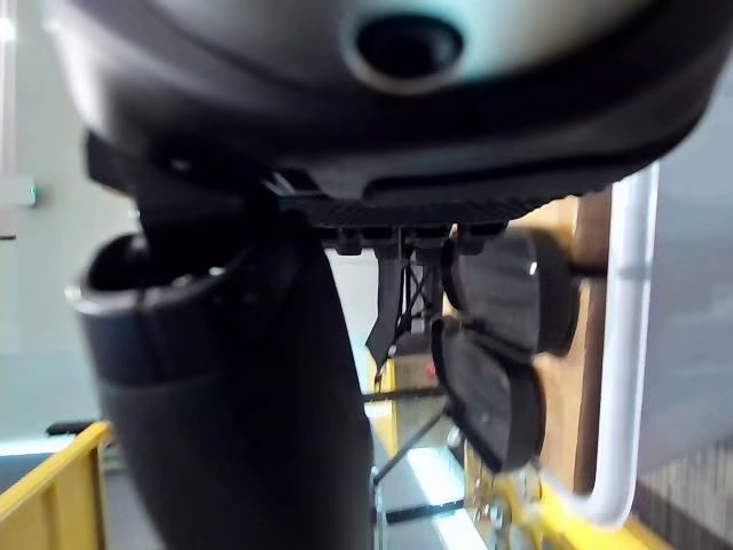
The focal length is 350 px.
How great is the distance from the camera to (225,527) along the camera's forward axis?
6.6 cm

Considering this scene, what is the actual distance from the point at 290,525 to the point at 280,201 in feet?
0.209

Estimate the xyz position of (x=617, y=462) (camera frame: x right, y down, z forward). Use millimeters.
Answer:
(236, 175, 332)

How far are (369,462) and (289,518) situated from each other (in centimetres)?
2.3

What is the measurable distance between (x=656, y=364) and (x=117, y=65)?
1.437ft

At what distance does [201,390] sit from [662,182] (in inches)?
13.94

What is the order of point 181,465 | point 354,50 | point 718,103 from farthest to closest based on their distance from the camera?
point 718,103 → point 181,465 → point 354,50

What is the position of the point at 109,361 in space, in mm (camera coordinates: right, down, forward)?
(-42, 13, 55)

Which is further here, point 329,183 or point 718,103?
point 718,103

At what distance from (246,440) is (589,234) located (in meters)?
0.351

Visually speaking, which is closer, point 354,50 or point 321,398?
point 354,50

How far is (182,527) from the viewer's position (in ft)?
0.216

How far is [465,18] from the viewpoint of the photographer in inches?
1.54

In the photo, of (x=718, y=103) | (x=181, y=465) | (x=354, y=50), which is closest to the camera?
(x=354, y=50)

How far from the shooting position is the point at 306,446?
0.068 metres

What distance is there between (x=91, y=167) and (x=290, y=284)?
0.133 feet

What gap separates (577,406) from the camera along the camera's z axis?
0.344m

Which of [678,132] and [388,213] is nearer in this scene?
[678,132]

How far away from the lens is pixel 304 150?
0.163 feet

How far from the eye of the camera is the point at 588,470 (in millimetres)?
349

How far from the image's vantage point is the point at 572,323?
1.125 ft

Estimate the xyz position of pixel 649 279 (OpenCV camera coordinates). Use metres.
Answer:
(0.237, -0.002, 0.295)

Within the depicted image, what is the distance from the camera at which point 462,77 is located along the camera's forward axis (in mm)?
44
